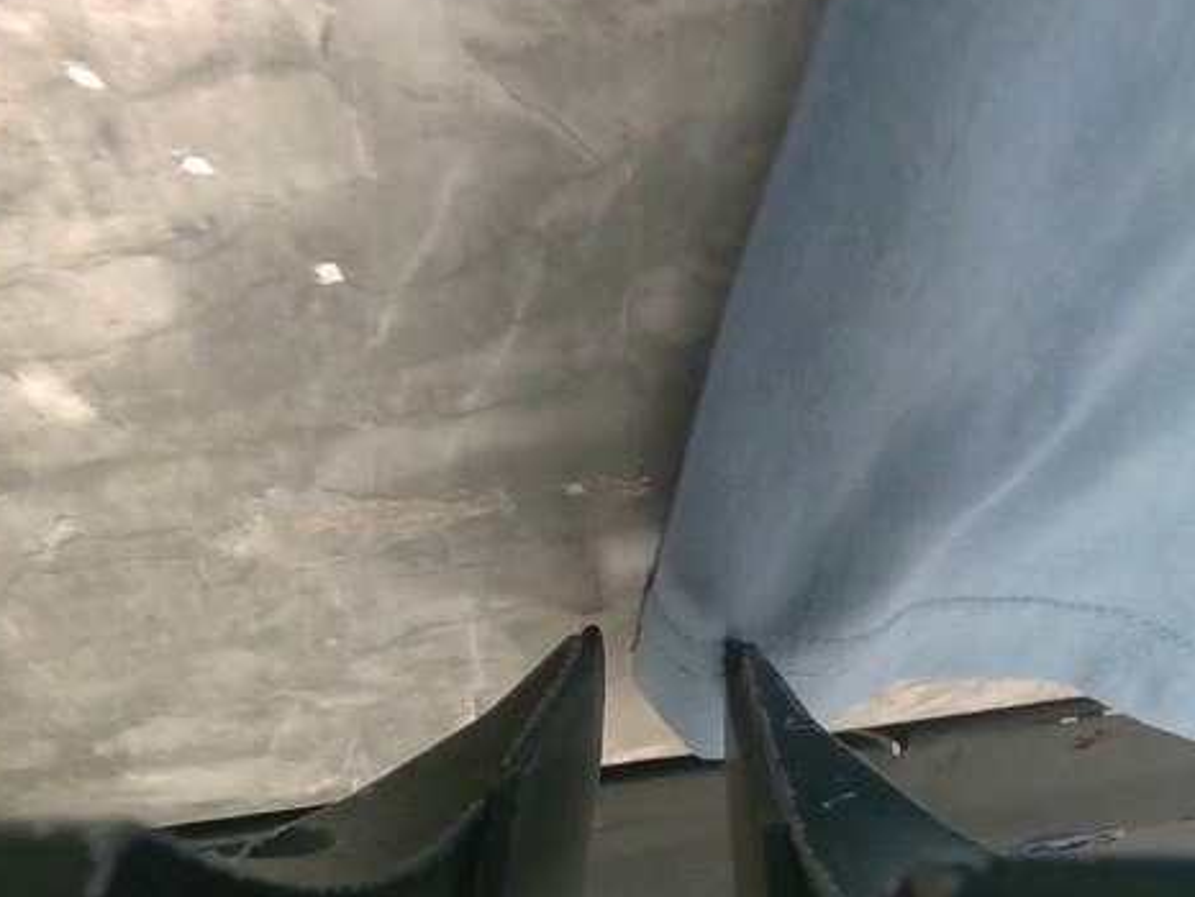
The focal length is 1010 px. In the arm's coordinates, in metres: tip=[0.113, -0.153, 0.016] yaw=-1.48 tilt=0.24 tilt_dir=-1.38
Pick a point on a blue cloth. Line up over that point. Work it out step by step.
Blue cloth: pixel (1119, 385)
Where the gripper would land: (651, 615)
Offset right in the picture ≈ 0.066 m
Offset up in the picture ≈ 0.036 m
Picture right, in the arm's axes = (cos(yaw), sin(yaw)) = (cos(-1.48), sin(-1.48)) = (0.091, -0.996)
Picture up, in the arm's axes = (-sin(yaw), cos(yaw)) = (0.996, 0.091)
Move = offset right × picture right + offset up × picture up = 0.066 × (0.091, -0.996) + 0.036 × (0.996, 0.091) = (0.042, -0.062) m
Target = tip + move = (0.113, -0.153) + (0.042, -0.062) = (0.155, -0.215) m
Distance to move = √(0.042² + (-0.062)²) = 0.075 m
Lined up already (within 0.02 m)? 0.075 ≥ 0.02, so no
